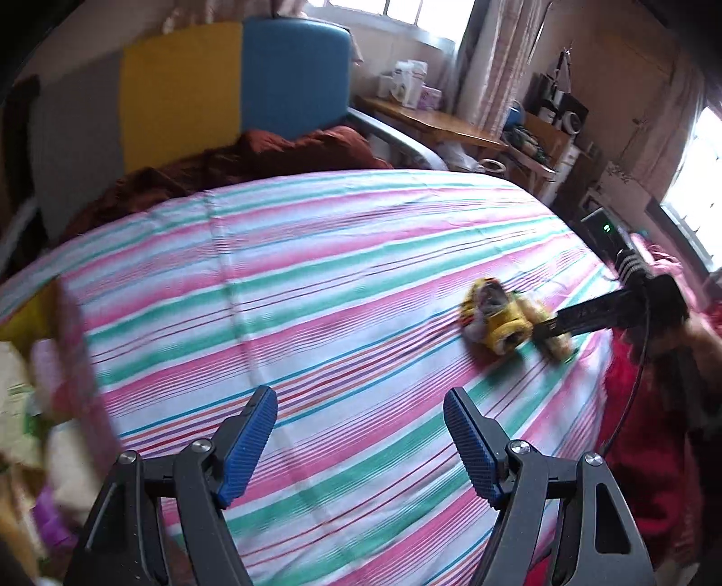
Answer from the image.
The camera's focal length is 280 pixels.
what depth is the wooden desk at [442, 121] at
about 0.902 m
What distance is the brown blanket at [253, 157] from the camera at?
about 0.512 m
What is the depth value of the surface at [443, 544]?
about 0.135 m
